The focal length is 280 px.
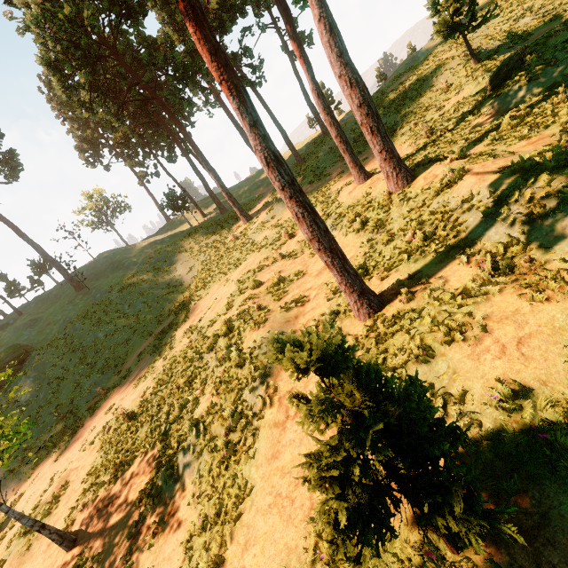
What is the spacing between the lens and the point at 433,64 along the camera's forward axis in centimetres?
2231

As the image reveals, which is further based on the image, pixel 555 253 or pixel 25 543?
pixel 25 543

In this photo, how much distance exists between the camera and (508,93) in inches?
475

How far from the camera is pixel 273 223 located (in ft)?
75.2

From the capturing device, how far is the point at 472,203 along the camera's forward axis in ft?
24.4

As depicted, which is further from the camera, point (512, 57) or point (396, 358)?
point (512, 57)

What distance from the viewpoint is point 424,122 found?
17.2m

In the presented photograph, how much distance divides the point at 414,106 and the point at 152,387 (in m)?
24.9

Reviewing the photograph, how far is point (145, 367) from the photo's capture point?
63.8 feet

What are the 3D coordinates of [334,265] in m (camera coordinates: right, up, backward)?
(1.28, 0.47, -7.27)

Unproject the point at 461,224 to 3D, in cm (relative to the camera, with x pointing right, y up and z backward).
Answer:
(474, 158, -761)

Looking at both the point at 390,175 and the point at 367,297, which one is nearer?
the point at 367,297

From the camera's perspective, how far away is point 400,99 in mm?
22875

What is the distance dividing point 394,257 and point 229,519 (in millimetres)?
8114

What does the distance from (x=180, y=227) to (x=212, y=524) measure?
47.0 metres

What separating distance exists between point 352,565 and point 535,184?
7.62 m

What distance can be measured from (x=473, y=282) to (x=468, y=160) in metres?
5.43

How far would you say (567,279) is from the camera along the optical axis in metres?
4.81

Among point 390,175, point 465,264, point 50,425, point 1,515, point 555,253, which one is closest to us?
point 555,253

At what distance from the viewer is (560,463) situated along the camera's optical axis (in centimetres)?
329

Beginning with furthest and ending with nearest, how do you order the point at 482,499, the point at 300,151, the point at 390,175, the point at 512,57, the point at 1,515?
the point at 300,151 → the point at 1,515 → the point at 512,57 → the point at 390,175 → the point at 482,499

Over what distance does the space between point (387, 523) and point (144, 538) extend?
8672 millimetres

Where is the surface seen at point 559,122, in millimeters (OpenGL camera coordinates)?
(7982, 4692, -8227)
